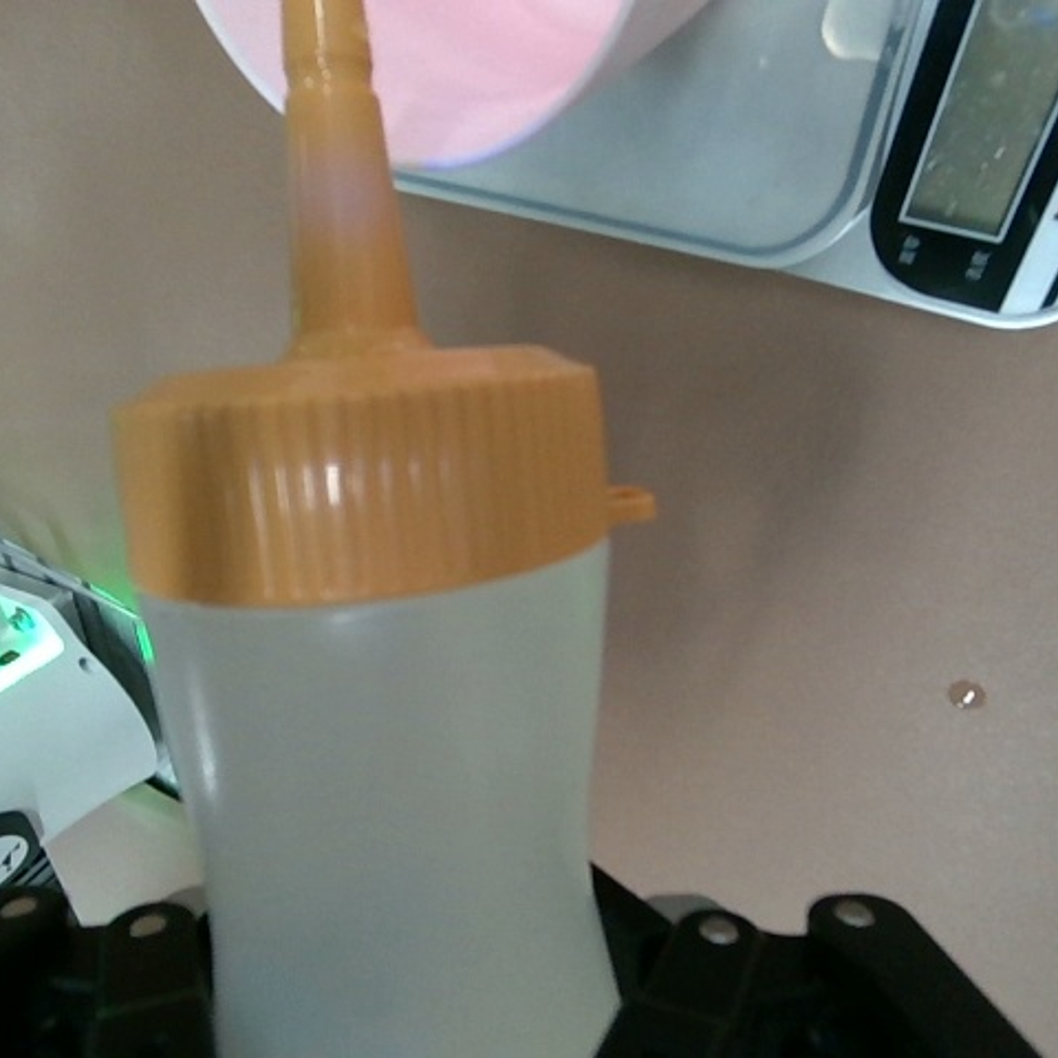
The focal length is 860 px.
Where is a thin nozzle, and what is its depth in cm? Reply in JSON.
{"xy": [340, 155], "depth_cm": 9.5}
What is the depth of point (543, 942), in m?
0.107
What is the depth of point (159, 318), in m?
0.357
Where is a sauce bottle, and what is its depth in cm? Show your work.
Position in the image: (386, 752)
Edges: (126, 529), (609, 529)
Span in the image = 609 - 126 = 483 px
Real span: about 5.4 cm
Distance from the camera = focal length * real span / span in the image = 860 * 5.4 / 483 = 9.6 cm
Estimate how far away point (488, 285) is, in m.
0.272
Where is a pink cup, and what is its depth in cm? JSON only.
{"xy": [494, 67], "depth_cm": 16.9}
